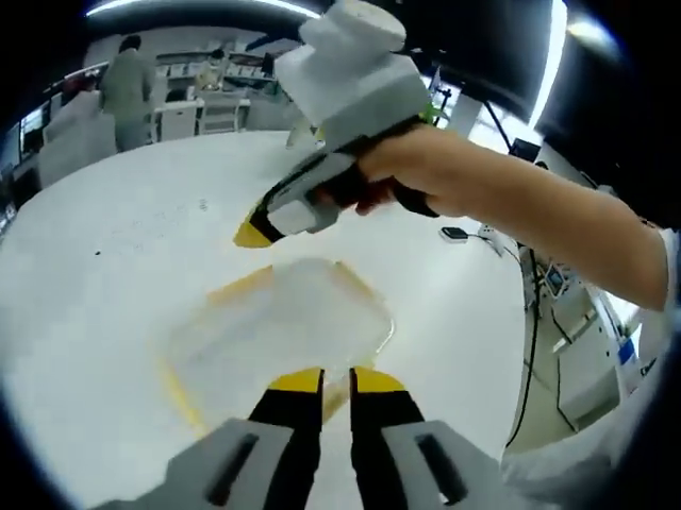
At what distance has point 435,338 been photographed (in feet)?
0.890

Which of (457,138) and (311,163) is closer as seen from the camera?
(457,138)

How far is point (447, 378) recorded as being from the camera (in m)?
0.226

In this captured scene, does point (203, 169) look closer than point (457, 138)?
No

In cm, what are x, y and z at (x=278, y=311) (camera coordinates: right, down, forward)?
(-6.5, 5.3, 23.9)

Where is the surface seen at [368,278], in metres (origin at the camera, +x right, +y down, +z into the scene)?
(0.046, 0.022, 0.322)

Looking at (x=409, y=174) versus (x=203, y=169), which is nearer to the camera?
(x=409, y=174)

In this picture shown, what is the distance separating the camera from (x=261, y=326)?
0.719 feet

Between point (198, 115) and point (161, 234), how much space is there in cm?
261.3

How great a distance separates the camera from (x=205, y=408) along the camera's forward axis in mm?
139

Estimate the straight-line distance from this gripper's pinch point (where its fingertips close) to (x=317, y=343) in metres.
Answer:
0.108

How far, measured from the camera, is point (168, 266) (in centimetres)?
22.8

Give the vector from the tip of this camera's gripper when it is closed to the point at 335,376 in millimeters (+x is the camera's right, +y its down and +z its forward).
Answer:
(2, 61, 78)

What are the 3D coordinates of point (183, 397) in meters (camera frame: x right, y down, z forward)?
(-0.135, 0.118, 0.136)

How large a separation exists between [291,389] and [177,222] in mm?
333

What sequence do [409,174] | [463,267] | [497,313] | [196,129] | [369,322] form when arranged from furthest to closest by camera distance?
[196,129] > [463,267] > [497,313] > [369,322] > [409,174]

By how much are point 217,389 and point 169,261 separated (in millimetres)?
177

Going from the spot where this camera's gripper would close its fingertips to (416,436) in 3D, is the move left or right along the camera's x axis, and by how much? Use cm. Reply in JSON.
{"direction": "right", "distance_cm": 2.7}

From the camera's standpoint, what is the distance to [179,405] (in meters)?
0.129

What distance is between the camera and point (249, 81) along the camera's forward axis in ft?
9.892

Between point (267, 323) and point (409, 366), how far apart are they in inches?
6.52

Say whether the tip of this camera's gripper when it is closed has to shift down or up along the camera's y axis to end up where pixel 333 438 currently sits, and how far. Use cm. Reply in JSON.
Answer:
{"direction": "down", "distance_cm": 10.3}

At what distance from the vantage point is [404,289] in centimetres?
32.7

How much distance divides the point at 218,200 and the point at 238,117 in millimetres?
2611

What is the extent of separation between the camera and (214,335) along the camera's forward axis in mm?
193

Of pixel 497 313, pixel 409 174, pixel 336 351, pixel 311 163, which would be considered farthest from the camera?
pixel 497 313

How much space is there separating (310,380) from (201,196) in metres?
0.405
